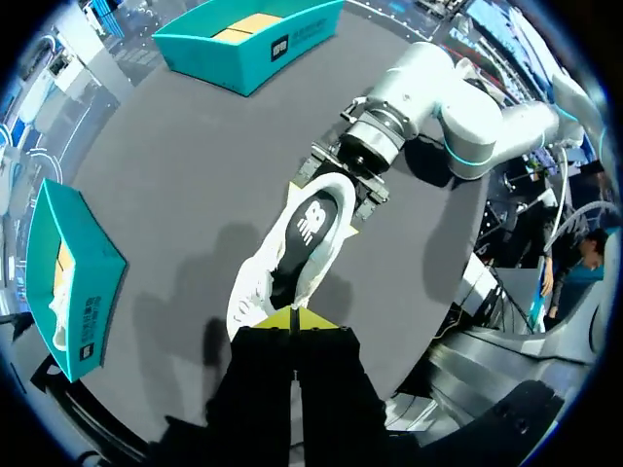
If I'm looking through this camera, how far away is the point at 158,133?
Somewhere near 319 millimeters.
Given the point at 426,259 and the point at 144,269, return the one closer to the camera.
Closer: the point at 144,269
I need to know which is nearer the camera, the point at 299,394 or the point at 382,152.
It looks like the point at 382,152 is nearer.
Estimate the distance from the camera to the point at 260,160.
337 millimeters, roughly.
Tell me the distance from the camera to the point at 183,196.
I'd estimate 317 millimeters.
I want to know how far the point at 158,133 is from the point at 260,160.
Around 250 millimeters.
